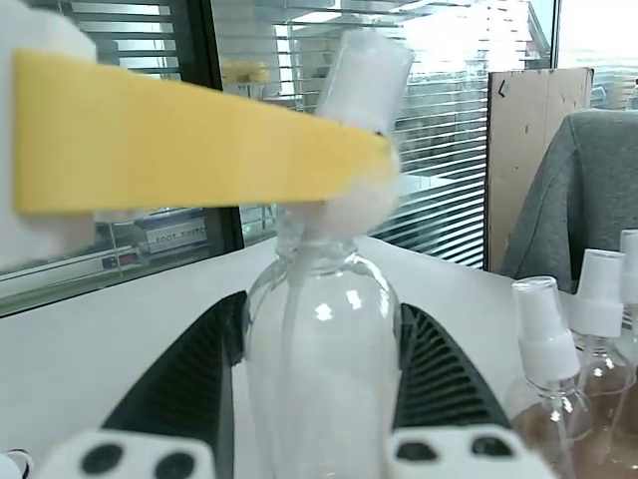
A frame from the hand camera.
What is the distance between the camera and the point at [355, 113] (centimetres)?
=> 9
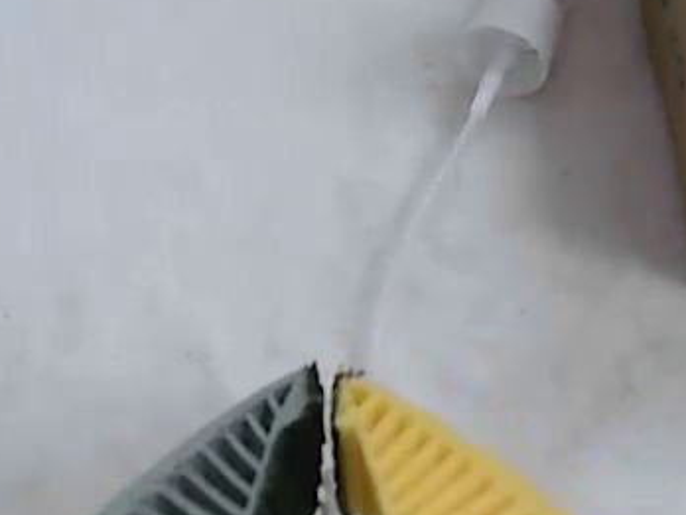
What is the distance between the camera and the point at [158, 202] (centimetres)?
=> 23
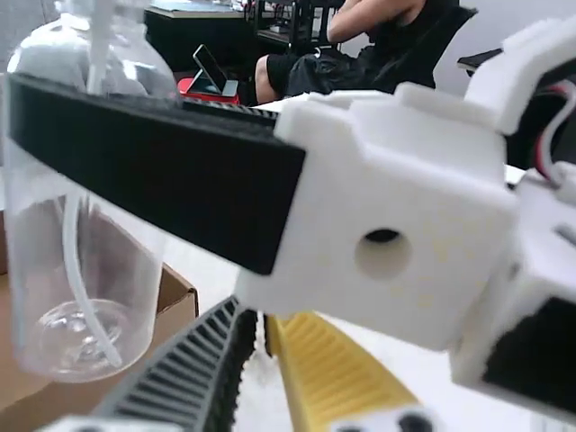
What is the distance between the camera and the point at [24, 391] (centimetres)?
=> 23
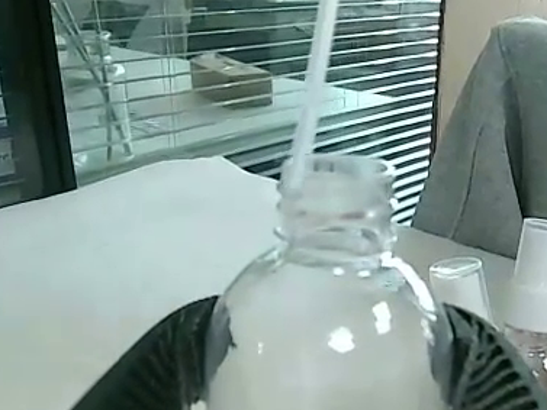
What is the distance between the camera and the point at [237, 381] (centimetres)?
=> 11
